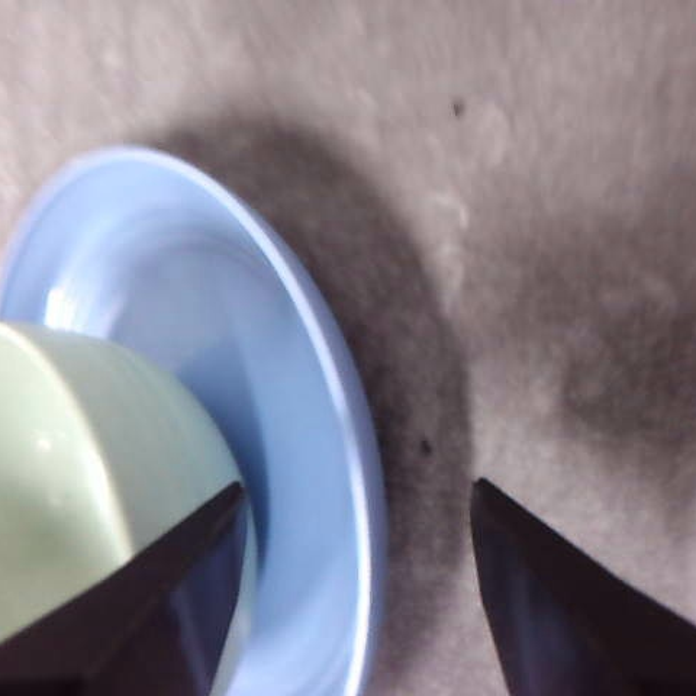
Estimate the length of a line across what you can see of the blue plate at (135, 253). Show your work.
True size ≈ 16.3 cm
Edges: (72, 164), (372, 652)
Apparent size = √((372 − 72)² + (652 − 164)²) = 573 px
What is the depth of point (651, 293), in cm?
12.5
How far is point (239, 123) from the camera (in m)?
0.195
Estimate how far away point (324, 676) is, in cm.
17.0
